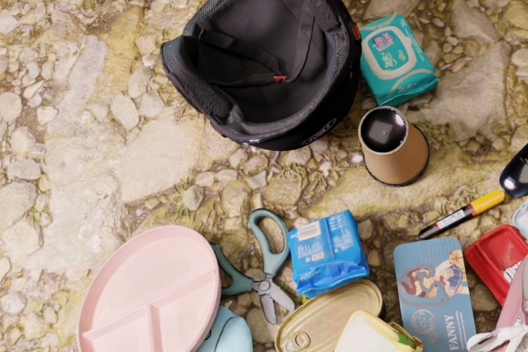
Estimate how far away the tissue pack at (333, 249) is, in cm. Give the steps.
Edge pixels: (292, 278), (364, 252)
Actual size parallel to the image plane ≈ 9.6 cm
Apparent size = √((364 - 292)² + (278 - 252)²) = 77 px
Focal length ≈ 690 px
Distance = focal length × actual size / apparent size = 690 × 9.6 / 77 = 86.0 cm
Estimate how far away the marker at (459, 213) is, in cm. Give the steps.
Edge pixels: (418, 236), (505, 192)
Actual size parallel to the image plane ≈ 12.8 cm
Apparent size = √((505 - 418)² + (236 - 192)²) = 97 px
Distance = focal length × actual size / apparent size = 690 × 12.8 / 97 = 91.1 cm
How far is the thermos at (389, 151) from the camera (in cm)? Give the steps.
Edge pixels: (394, 107), (394, 186)
Actual size parallel to the image plane ≈ 10.3 cm
Apparent size = 186 - 107 = 79 px
Distance = focal length × actual size / apparent size = 690 × 10.3 / 79 = 90.0 cm
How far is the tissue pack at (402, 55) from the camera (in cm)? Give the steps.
Edge pixels: (375, 20), (412, 98)
Actual size parallel to the image plane ≈ 12.3 cm
Apparent size = √((412 - 375)² + (98 - 20)²) = 86 px
Distance = focal length × actual size / apparent size = 690 × 12.3 / 86 = 98.7 cm
